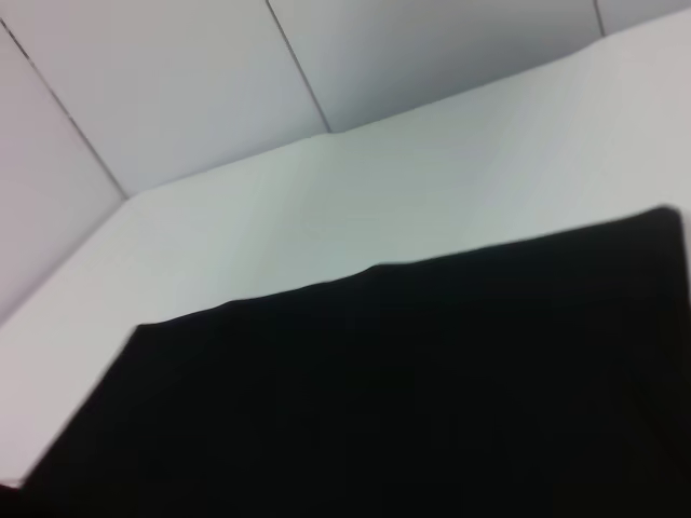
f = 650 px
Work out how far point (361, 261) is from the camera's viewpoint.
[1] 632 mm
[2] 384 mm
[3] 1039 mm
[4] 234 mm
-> 1
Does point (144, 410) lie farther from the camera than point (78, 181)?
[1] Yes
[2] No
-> 2
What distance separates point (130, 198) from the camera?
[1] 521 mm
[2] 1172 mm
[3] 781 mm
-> 2
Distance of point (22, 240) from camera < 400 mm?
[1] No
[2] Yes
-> 1
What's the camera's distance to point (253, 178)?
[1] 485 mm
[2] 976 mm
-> 2
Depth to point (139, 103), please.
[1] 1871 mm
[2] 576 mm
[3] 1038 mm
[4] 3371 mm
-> 3
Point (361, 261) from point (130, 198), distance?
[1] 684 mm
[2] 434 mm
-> 1
